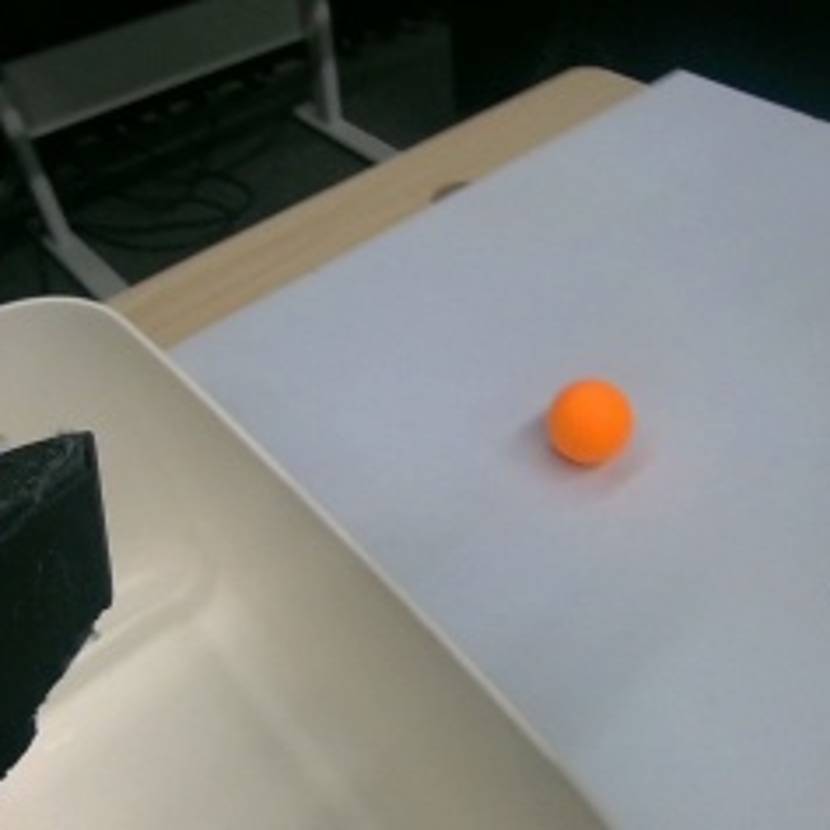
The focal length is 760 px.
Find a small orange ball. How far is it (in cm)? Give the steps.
Pixel: (586, 418)
Endpoints: (544, 423), (632, 423)
Span in the image = 632 - 544 = 88 px
True span ≈ 4.1 cm
Distance = focal length × true span / span in the image = 760 × 4.1 / 88 = 35.4 cm
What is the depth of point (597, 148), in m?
0.599
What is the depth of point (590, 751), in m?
0.289
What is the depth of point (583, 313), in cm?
46.7
